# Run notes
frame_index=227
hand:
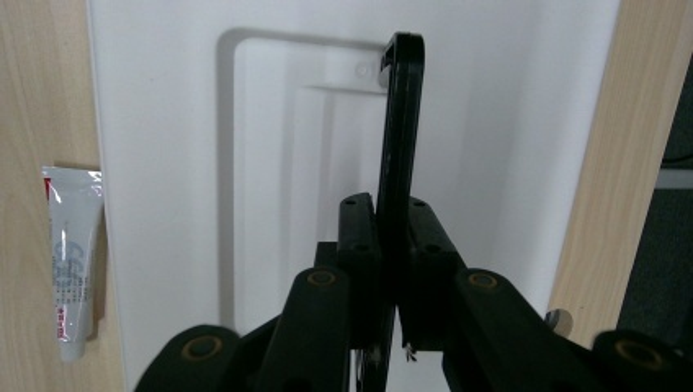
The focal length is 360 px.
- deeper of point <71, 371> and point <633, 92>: Point <633, 92>.
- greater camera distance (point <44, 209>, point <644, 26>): Point <644, 26>.
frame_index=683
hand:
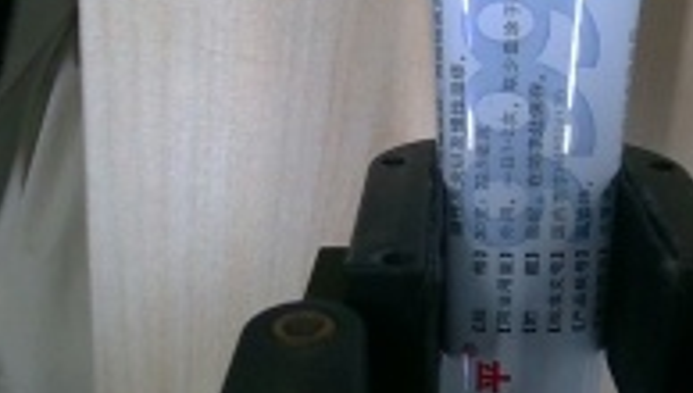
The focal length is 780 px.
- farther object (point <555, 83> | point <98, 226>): Point <98, 226>.
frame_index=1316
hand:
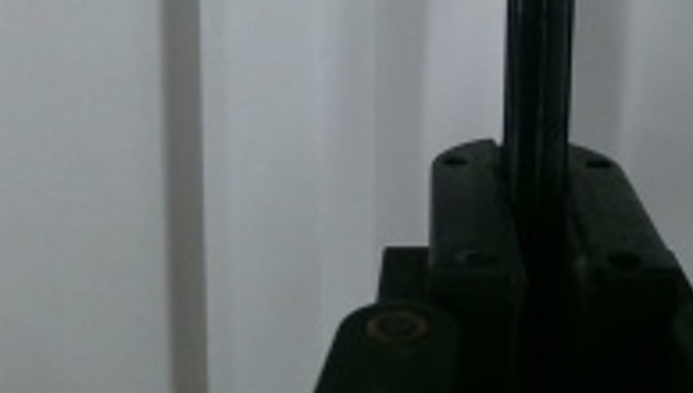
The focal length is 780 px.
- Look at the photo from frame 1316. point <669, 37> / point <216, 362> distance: 20.6 cm.
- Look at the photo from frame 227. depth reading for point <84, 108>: 22.2 cm.
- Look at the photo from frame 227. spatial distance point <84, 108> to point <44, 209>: 7.3 cm.
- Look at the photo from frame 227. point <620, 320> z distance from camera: 129.0 cm.
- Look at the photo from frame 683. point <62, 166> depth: 27.5 cm.
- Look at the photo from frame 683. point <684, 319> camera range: 7.2 cm.
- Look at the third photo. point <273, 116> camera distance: 27.7 cm.
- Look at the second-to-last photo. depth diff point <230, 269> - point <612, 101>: 10.6 cm.
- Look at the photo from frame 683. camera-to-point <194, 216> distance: 18.6 cm.
